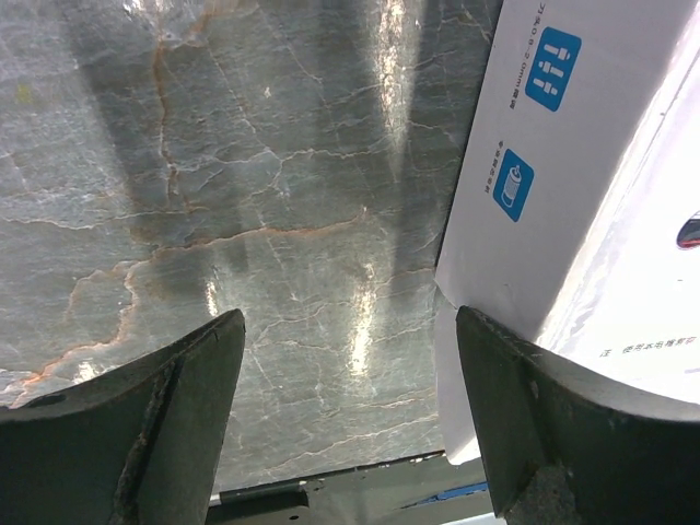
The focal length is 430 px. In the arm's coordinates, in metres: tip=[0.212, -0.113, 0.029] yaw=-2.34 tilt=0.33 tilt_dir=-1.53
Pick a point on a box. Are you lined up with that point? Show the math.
Box: at (572, 243)
Where the gripper would land: (338, 277)
Error right in the image ≈ 0.047 m
Error up in the image ≈ 0.048 m
Image right, in the arm's axes = (cos(yaw), sin(yaw)) = (cos(-2.34), sin(-2.34)) = (-0.696, -0.718)
Image up, in the arm's axes = (-sin(yaw), cos(yaw)) = (0.718, -0.696)
Move = error right × image right + error up × image up = 0.047 × (-0.696, -0.718) + 0.048 × (0.718, -0.696) = (0.002, -0.067) m
Target = tip + move = (0.212, -0.113) + (0.002, -0.067) = (0.214, -0.180) m
Distance to move = √(0.002² + (-0.067)²) = 0.067 m
Lined up (within 0.02 m)? 0.067 ≥ 0.02, so no
